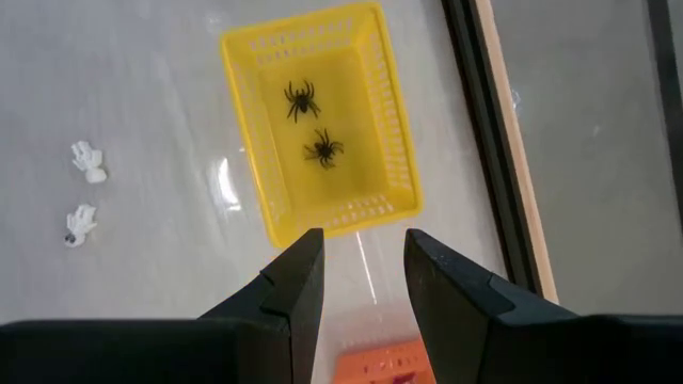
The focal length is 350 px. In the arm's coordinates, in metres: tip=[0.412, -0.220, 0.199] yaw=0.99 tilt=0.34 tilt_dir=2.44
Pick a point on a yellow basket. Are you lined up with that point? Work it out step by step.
Yellow basket: pixel (320, 128)
Spot straight below the gripper: (343, 208)
Error right in the image ≈ -0.019 m
Error up in the image ≈ 0.066 m
Image right, in the arm's axes = (cos(yaw), sin(yaw)) = (cos(0.99), sin(0.99)) = (0.549, 0.836)
Image up, in the arm's axes = (-sin(yaw), cos(yaw)) = (-0.836, 0.549)
Move = error right × image right + error up × image up = -0.019 × (0.549, 0.836) + 0.066 × (-0.836, 0.549) = (-0.066, 0.020) m
Goal = tip + move = (0.412, -0.220) + (-0.066, 0.020) = (0.346, -0.200) m
Distance to move = √((-0.066)² + 0.020²) = 0.069 m
Lined up (within 0.02 m)? 0.069 ≥ 0.02, so no
